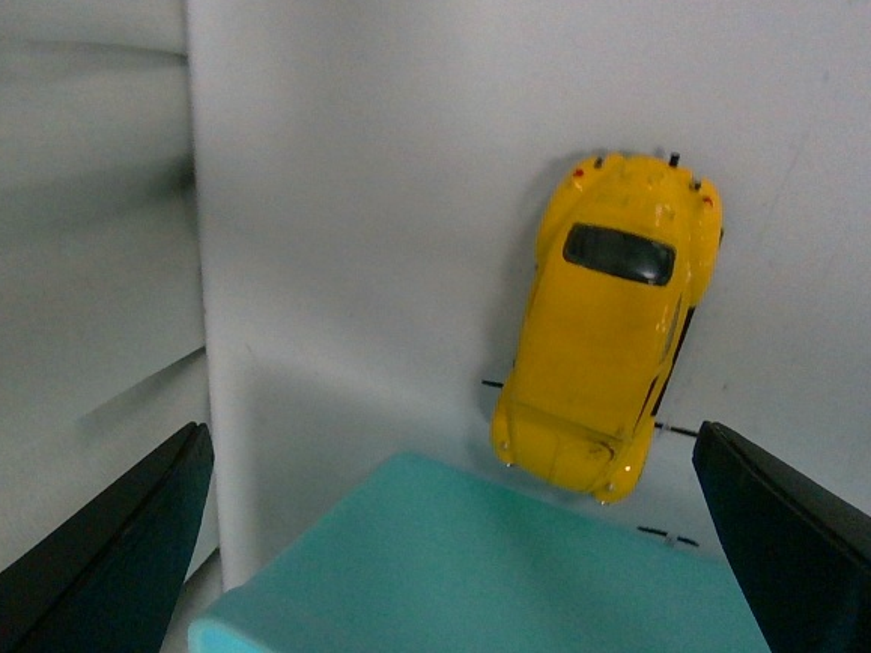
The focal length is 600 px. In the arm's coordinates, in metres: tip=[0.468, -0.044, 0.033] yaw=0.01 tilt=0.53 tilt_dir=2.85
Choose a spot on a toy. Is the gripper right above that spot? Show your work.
Toy: pixel (608, 319)
Spot straight below the gripper: (553, 297)
Gap right in the picture ~ 0.015 m
Gap up in the picture ~ -0.002 m
Picture right, in the arm's axes = (cos(yaw), sin(yaw)) = (cos(0.01), sin(0.01)) = (1.000, 0.010)
Picture up, in the arm's axes = (-sin(yaw), cos(yaw)) = (-0.010, 1.000)
Move = gap right * picture right + gap up * picture up = 0.015 * (1.000, 0.010) + (-0.002) * (-0.010, 1.000) = (0.015, -0.002) m
Goal = tip + move = (0.468, -0.044) + (0.015, -0.002) = (0.483, -0.046) m
Distance to move = sqrt(0.015**2 + (-0.002)**2) = 0.015 m
Lined up (within 0.02 m)? 0.015 < 0.02, so yes
